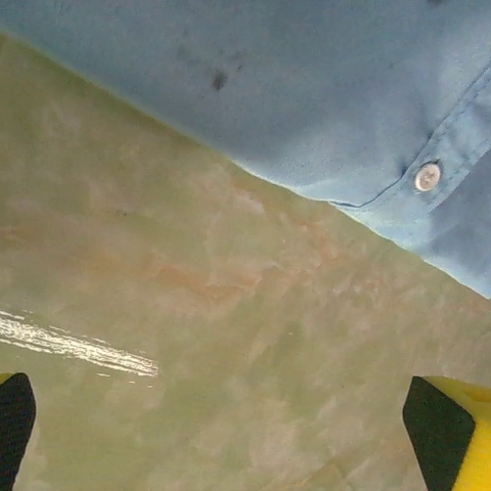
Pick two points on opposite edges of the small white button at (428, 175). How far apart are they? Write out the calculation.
True size ≈ 1.2 cm
Edges: (416, 188), (439, 166)
Size in the image = sqrt((439 - 416)^2 + (188 - 166)^2) = 32 px
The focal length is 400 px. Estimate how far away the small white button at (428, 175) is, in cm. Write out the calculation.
Depth = focal length * true size / size in the image = 400 * 1.2 / 32 = 15.0 cm
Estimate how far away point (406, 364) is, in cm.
28.4
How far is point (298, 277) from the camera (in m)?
0.20
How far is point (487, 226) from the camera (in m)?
0.23
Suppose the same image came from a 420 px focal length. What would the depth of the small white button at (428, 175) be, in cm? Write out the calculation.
Depth = focal length * true size / size in the image = 420 * 1.2 / 32 = 15.8 cm
